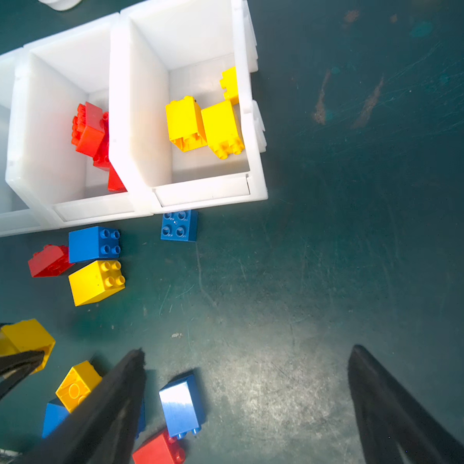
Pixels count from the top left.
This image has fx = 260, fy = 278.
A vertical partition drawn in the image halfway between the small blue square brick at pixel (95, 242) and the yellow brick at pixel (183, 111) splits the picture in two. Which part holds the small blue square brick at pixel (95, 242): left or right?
left
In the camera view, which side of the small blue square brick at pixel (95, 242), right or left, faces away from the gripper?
left
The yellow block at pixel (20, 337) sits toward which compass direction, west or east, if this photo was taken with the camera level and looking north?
west
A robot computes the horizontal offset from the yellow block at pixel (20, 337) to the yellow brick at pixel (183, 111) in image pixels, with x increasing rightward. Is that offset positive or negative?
positive
